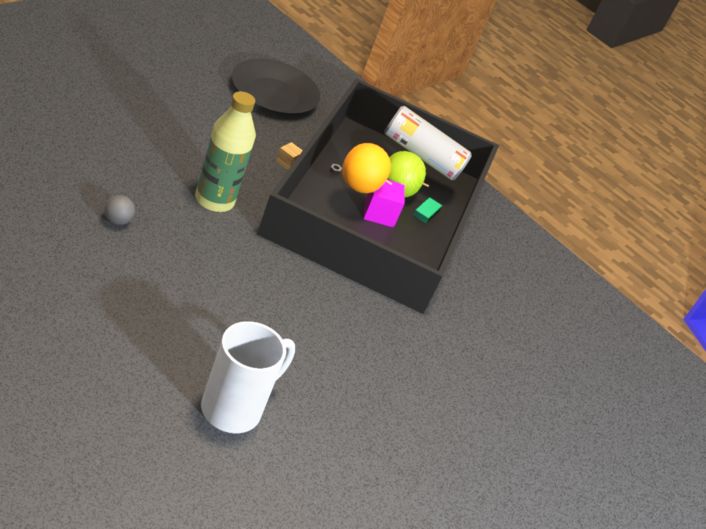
Question: camera to the plate @ (x=276, y=85) distance pls
(Unit: metres) Roughly is fine. Just the number.
Answer: 1.8

Question: How far off is the surface at (x=664, y=458) from whoever took this picture, in metres? Roughly is fine. Just the number.
Answer: 1.4

Question: What's the straight distance from the cube @ (x=384, y=203) over to the plate @ (x=276, y=85), in metres? Roughly is fine. Just the number.
Answer: 0.3

Question: Quick one: the cube @ (x=384, y=203) nearer the lens than the surface at (x=355, y=59)? (yes/no)
Answer: Yes

Question: how far away is the surface at (x=225, y=394) from the camera in this shot
(Unit: metres) Roughly is fine. Just the number.
Answer: 1.2

Question: Of the surface at (x=426, y=176) and the ball @ (x=119, y=209), which lies nearer to the camera?
Answer: ball @ (x=119, y=209)

